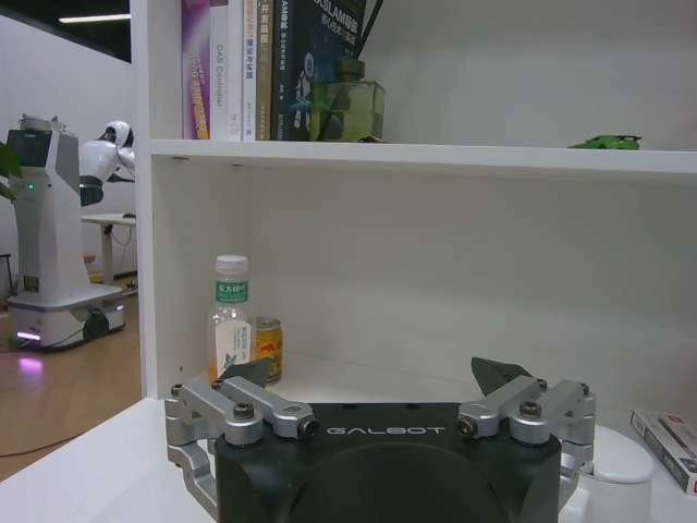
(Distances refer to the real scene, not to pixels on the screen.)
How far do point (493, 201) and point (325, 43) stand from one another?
32.7 centimetres

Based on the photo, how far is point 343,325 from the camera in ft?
2.423

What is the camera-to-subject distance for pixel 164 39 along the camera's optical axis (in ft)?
1.728

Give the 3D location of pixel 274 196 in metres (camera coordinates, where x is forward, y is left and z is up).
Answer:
(0.742, 0.129, 0.120)

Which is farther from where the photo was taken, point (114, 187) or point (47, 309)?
point (114, 187)

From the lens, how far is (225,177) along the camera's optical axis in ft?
2.222

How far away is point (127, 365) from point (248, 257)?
6.649 ft

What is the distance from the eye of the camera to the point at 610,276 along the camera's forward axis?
0.606 meters

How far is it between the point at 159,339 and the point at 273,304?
0.235 m

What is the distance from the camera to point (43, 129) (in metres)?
2.366

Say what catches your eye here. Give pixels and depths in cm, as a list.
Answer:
- bottle (230,327): 53.7 cm
- can (267,345): 62.7 cm

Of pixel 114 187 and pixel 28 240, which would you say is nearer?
pixel 28 240

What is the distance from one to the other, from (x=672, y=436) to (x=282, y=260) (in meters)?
0.606

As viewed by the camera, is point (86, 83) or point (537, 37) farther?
point (86, 83)

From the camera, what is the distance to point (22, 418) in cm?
183.5

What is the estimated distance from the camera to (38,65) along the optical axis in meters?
3.507

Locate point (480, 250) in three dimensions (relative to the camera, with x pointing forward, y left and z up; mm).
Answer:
(653, -200, 25)

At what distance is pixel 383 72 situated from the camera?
2.152ft
